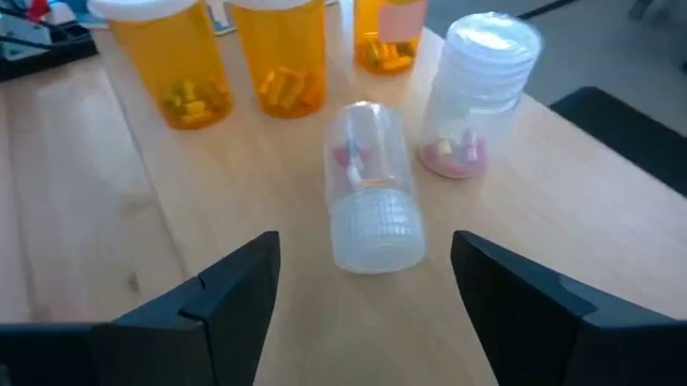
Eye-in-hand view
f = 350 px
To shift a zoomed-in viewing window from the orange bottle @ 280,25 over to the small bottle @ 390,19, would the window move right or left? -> right
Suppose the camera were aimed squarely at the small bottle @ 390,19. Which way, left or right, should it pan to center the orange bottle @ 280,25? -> left
